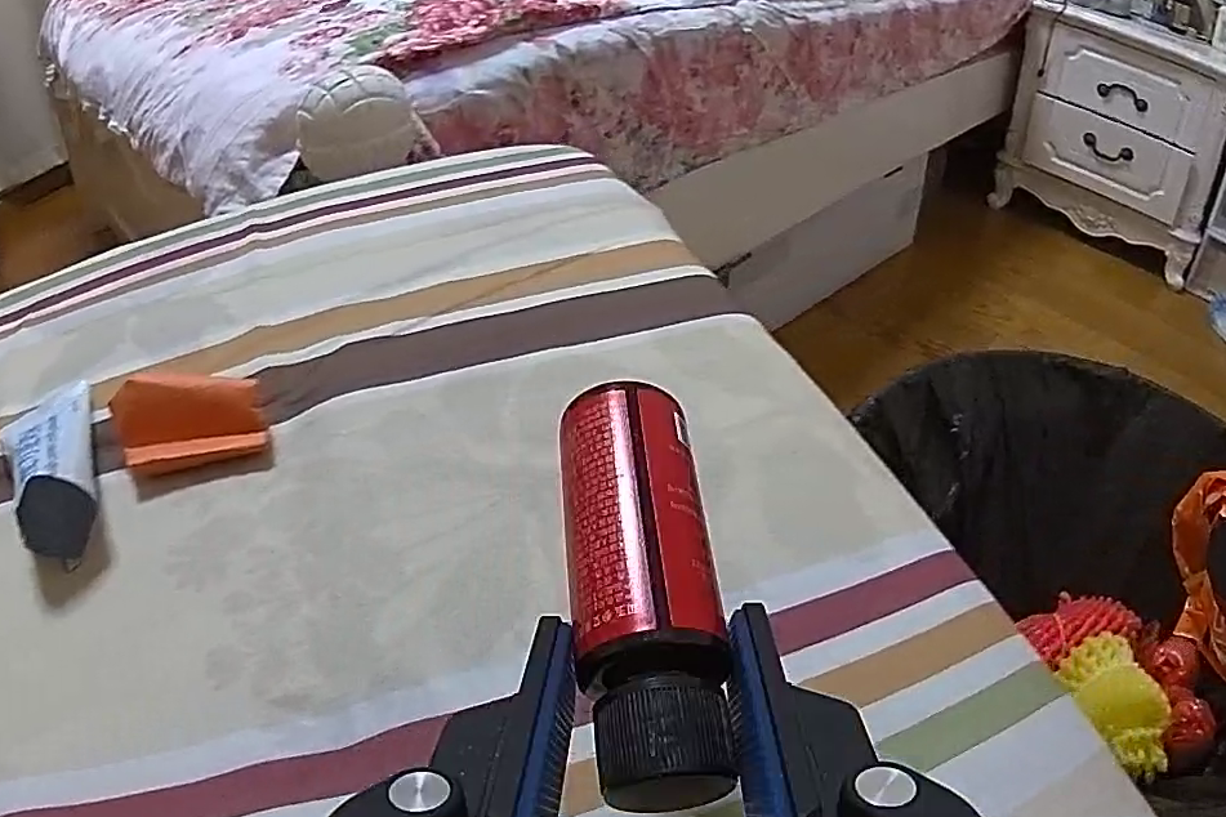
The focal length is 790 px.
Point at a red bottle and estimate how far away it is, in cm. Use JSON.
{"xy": [640, 534], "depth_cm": 11.6}
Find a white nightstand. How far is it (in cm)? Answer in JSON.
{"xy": [1129, 134], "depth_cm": 142.9}
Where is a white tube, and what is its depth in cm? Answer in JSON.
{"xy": [53, 469], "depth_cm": 18.0}
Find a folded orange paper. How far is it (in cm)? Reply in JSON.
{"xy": [188, 424], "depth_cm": 22.1}
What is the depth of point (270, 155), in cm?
54.9
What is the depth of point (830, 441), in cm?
23.9
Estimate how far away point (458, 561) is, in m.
0.199
